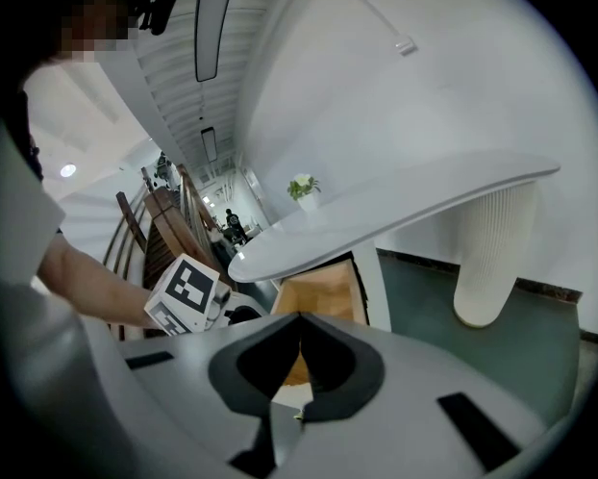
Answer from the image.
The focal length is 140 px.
- the open drawer at (320, 293)-to-surface at (191, 152) depth gap (metres): 1.862
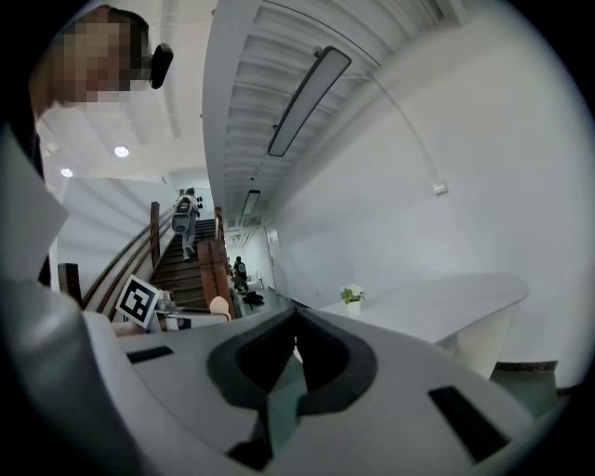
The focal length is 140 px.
- the surface at (331, 261)-to-surface at (275, 202) depth gap (metres): 1.382
